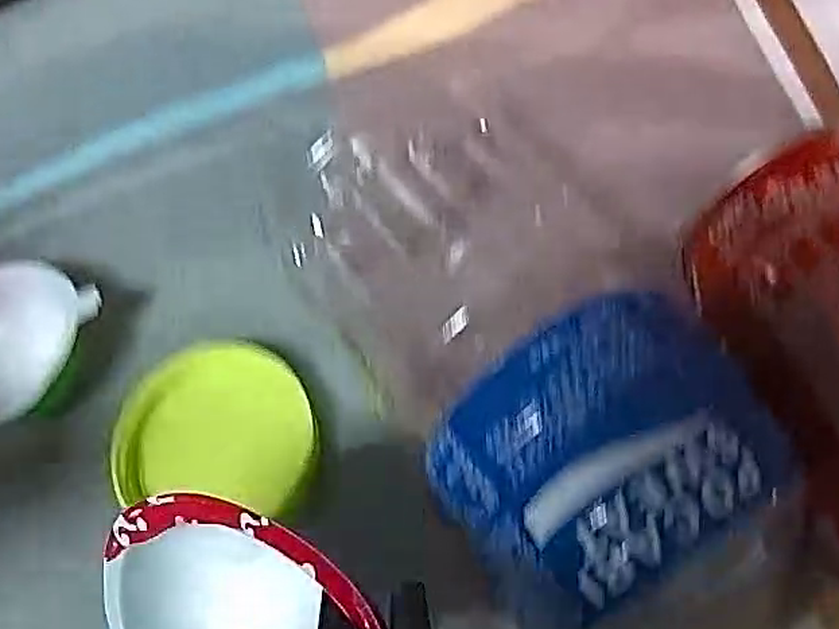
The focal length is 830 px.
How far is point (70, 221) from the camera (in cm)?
26.7
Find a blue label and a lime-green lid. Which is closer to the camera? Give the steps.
Blue label: pixel (618, 451), depth ≈ 12.7 cm
Lime-green lid: pixel (221, 420), depth ≈ 21.7 cm
Comparison: 12.7 < 21.7
Closer to the camera: blue label
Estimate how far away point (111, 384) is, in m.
0.236
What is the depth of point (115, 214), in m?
0.261
